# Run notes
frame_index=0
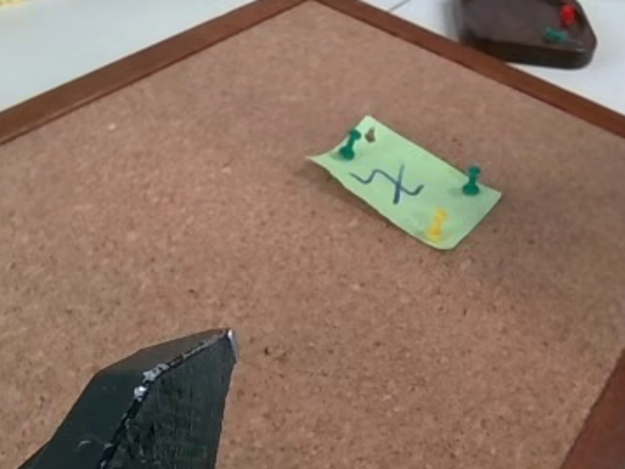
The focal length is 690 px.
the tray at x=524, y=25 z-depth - 0.443 metres
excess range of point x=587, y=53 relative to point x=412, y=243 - 0.138 metres
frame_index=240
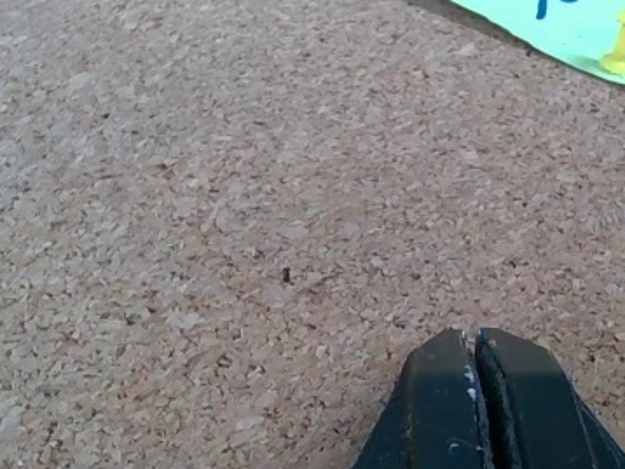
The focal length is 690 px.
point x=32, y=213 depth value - 0.139 metres
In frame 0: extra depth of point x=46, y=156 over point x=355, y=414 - 0.093 metres
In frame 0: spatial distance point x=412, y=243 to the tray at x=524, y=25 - 0.231 metres
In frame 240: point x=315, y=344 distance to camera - 0.111 metres
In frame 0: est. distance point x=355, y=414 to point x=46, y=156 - 0.181 metres
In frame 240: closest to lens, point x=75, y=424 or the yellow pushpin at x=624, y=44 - point x=75, y=424
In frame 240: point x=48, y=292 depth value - 0.125 metres
